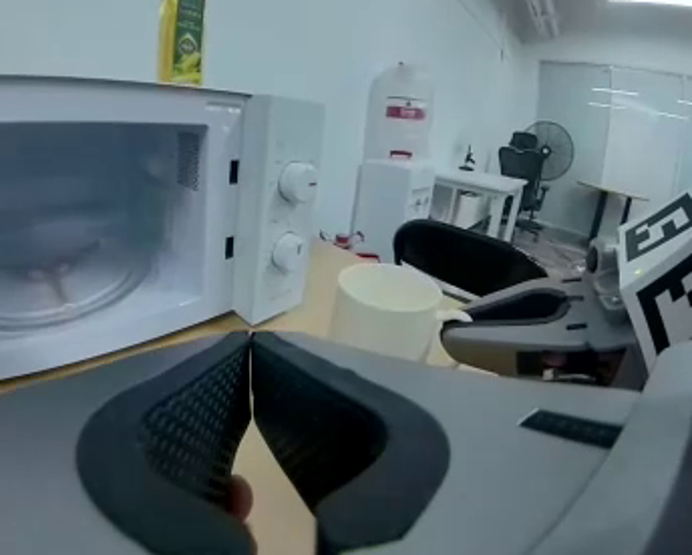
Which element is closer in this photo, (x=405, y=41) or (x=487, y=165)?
(x=405, y=41)

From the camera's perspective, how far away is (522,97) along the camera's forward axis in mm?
4262

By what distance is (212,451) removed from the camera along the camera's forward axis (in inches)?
3.57

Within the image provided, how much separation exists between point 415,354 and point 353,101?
4.486 feet

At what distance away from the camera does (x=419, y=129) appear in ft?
4.60

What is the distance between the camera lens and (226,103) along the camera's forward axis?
215 mm

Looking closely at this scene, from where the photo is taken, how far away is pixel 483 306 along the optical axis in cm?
24.8

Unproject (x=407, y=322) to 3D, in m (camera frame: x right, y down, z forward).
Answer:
(0.042, 0.031, 0.223)

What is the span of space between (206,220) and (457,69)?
267.4 centimetres

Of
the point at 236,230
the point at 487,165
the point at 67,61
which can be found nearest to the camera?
the point at 236,230

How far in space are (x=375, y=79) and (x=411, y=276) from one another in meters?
1.47

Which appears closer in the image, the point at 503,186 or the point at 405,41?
the point at 405,41

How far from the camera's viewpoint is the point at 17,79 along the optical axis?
0.08 metres

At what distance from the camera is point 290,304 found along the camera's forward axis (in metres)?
0.36

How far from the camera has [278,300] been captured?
1.115 ft

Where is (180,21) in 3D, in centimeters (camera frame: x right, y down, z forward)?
(-15.7, -26.0, 20.4)

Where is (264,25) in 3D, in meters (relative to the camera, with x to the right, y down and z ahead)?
(-0.229, -0.857, 0.783)

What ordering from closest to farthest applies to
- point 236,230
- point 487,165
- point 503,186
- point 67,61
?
1. point 236,230
2. point 67,61
3. point 503,186
4. point 487,165

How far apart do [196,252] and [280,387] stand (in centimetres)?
22.4

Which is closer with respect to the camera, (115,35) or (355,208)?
(115,35)

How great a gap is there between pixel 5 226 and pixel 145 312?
11.75 inches

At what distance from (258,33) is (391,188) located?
0.93 metres

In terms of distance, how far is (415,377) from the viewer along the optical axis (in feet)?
0.29
